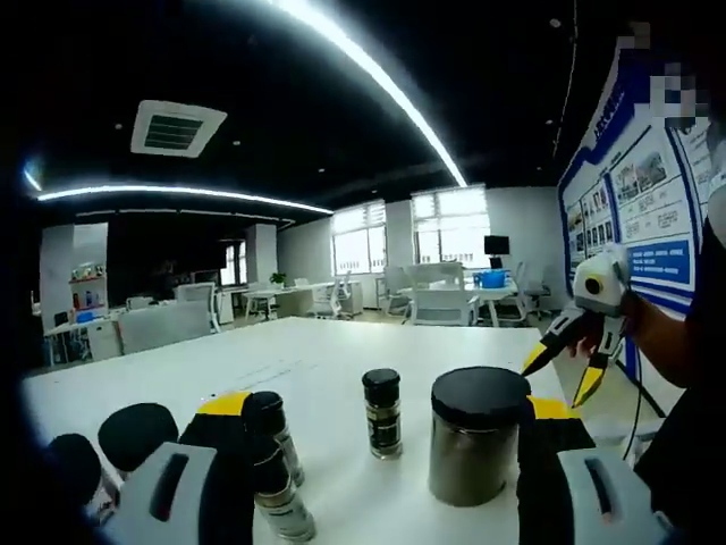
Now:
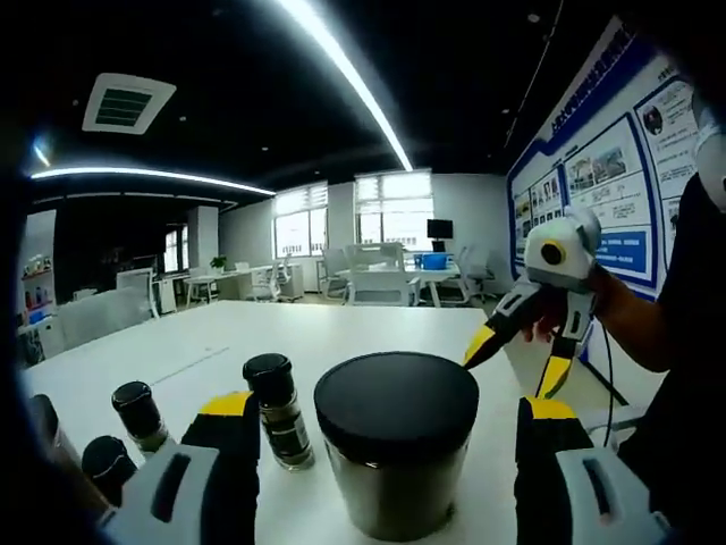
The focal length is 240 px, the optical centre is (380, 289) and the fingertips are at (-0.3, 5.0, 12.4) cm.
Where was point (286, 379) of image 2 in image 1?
[395, 388]
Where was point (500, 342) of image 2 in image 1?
[550, 356]
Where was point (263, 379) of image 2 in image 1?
[378, 387]
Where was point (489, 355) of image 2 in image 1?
[541, 366]
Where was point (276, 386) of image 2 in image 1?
[386, 393]
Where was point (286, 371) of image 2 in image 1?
[396, 382]
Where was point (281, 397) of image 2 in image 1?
[389, 401]
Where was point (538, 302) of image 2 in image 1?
[580, 325]
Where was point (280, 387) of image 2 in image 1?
[389, 394]
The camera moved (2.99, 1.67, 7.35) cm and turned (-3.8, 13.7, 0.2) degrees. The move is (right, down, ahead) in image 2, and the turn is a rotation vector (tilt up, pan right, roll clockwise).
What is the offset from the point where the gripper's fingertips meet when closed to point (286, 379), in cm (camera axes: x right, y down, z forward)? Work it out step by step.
Same point in image 1: (395, 388)
Lens distortion: too large to triangulate
Depth ≈ 16.1 cm
Right of the camera ≈ -7.1 cm
Down from the camera ≈ 6.7 cm
From the fingertips = (right, down, depth) − fingertips = (-7.1, 6.7, 16.1) − (-0.3, 5.0, 12.4) = (-6.8, 1.7, 3.7) cm
Is that point where the fingertips would close? no
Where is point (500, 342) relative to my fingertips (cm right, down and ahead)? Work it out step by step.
Same point in image 1: (550, 356)
Lens distortion: too large to triangulate
Depth ≈ 21.1 cm
Right of the camera ≈ 11.8 cm
Down from the camera ≈ 5.2 cm
From the fingertips = (right, down, depth) − fingertips = (11.8, 5.2, 21.1) − (-0.3, 5.0, 12.4) = (12.1, 0.2, 8.7) cm
Is that point where the fingertips would close? no
